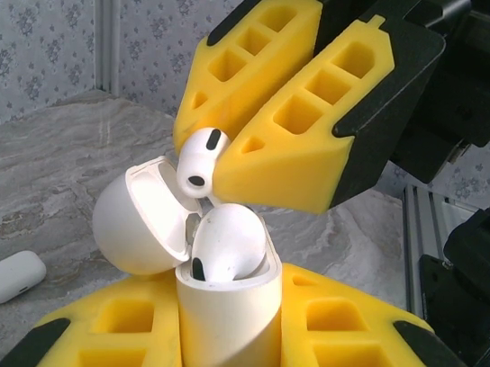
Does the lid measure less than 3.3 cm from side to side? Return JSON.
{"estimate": true}
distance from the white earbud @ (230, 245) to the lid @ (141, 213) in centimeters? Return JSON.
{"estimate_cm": 1.8}
